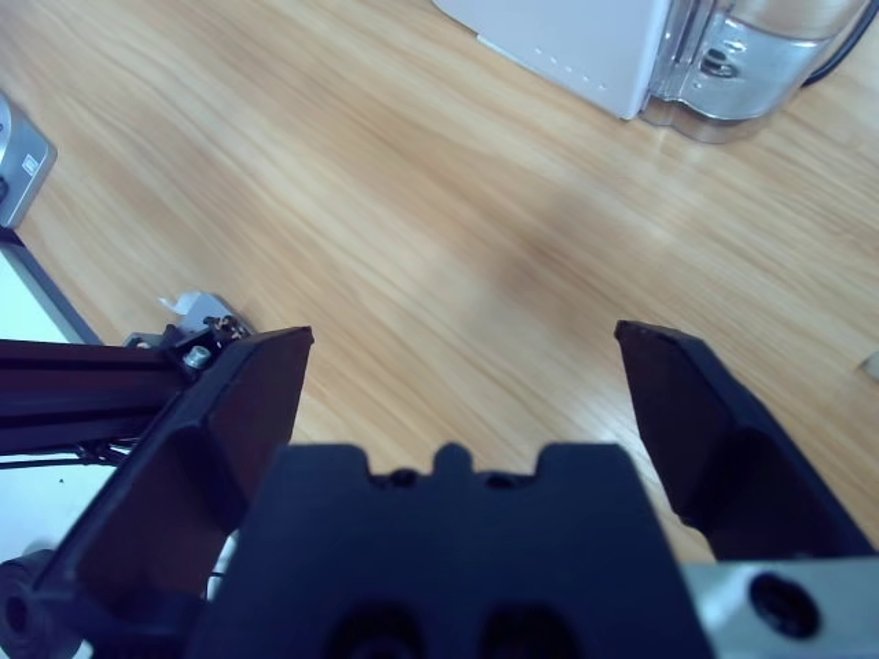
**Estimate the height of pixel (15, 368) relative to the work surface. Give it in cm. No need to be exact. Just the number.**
14

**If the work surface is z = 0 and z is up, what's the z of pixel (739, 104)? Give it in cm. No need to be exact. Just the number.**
3

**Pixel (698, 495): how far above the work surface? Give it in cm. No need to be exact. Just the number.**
17

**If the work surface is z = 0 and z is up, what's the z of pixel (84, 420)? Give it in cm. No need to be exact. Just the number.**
10

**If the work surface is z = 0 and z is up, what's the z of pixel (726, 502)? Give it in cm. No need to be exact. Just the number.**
18

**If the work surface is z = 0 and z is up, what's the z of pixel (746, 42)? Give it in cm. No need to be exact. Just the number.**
7

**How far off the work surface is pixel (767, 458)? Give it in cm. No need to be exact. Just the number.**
19

